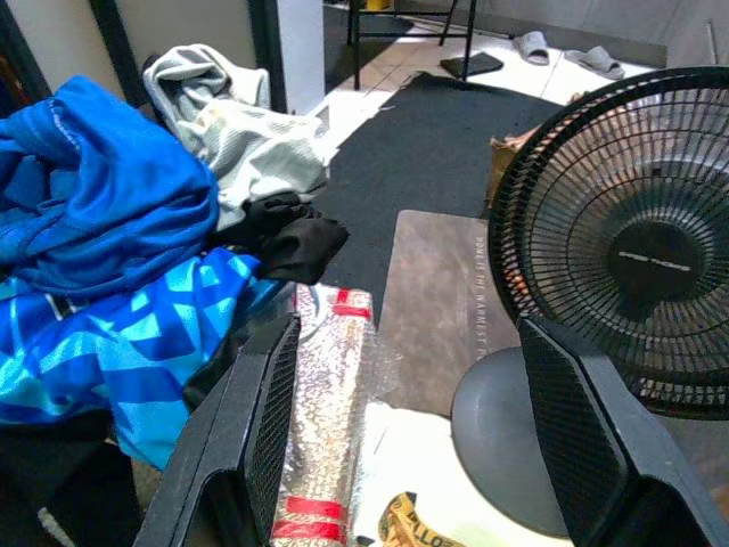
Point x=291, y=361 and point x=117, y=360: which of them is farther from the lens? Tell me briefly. I think point x=117, y=360.
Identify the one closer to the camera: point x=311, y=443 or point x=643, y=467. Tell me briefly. Point x=643, y=467.
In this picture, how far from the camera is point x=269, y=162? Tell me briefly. It's 0.387 m away.
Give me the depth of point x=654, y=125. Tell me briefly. Its depth is about 0.421 m.
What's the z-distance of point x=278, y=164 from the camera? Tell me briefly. 0.391 m from the camera.
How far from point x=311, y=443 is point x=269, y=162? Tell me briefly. Approximately 0.374 m.
